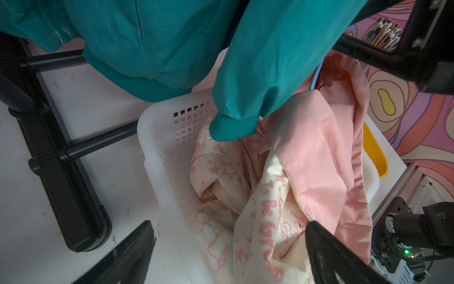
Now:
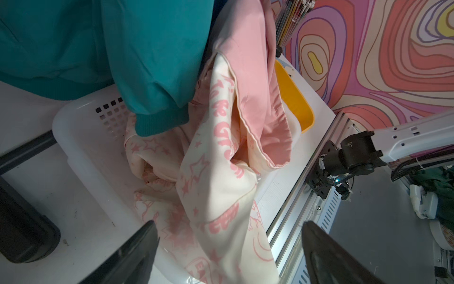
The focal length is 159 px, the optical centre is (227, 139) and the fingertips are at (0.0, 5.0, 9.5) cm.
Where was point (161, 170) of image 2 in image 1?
[230, 199]
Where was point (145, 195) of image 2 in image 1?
[213, 221]
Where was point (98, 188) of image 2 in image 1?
[166, 197]
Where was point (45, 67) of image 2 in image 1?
[153, 68]
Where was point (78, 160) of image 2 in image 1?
[153, 163]
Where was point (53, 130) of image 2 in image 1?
[138, 127]
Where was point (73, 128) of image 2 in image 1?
[153, 129]
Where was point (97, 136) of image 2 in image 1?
[166, 140]
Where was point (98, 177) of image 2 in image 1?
[167, 185]
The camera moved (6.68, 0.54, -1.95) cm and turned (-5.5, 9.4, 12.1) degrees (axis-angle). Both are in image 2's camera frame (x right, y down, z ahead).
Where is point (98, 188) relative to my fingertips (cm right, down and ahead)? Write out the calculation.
In image 1: (166, 197)
Lens distortion: small
Corrected for the turn = (166, 197) rotated by (5.5, -9.4, -12.1) degrees = (150, 198)
Shift in x = 150 - 98 = 52 px
Pixels from centre = 150 - 227 = -77 px
Depth = (focal length * move right - pixels from centre * move ahead) / shift = (159 * 6.68 - (-77) * (-1.95)) / 52 = (1062.12 - 150.15) / 52 = 911.97 / 52 = 17.5 cm
Right of the camera ≈ -14.3 cm
Down from the camera ≈ 5.0 cm
Offset = (right, down, depth) - fingertips = (-14.3, 5.0, 17.5) - (0.0, 5.0, 9.5) = (-14.3, 0.0, 8.0) cm
Between the fingers? no
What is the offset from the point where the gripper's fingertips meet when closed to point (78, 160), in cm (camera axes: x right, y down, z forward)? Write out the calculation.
In image 1: (153, 163)
Lens distortion: small
Corrected for the turn = (153, 163) rotated by (5.5, -9.4, -12.1) degrees = (126, 168)
Shift in x = 126 - 78 = 48 px
Pixels from centre = 126 - 227 = -101 px
Depth = (focal length * move right - pixels from centre * move ahead) / shift = (159 * 6.68 - (-101) * (-1.95)) / 48 = (1062.12 - 196.95) / 48 = 865.17 / 48 = 18.0 cm
Right of the camera ≈ -16.9 cm
Down from the camera ≈ 2.2 cm
Offset = (right, down, depth) - fingertips = (-16.9, 2.2, 18.0) - (0.0, 5.0, 9.5) = (-16.9, -2.8, 8.5) cm
Between the fingers? no
